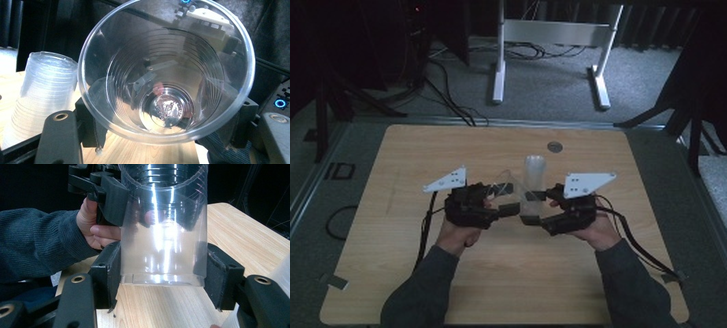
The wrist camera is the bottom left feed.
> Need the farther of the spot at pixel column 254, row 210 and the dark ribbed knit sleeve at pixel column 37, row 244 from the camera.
The spot at pixel column 254, row 210, I'd say.
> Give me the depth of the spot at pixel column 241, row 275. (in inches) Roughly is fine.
It's 3 inches away.
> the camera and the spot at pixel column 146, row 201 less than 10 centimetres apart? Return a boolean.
true
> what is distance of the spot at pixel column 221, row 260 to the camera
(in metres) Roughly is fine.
I'd say 0.08 metres.
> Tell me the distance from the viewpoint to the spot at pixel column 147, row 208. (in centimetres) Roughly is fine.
Estimated at 8 centimetres.
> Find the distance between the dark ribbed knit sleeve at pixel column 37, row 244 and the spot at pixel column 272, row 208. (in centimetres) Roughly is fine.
roughly 155 centimetres
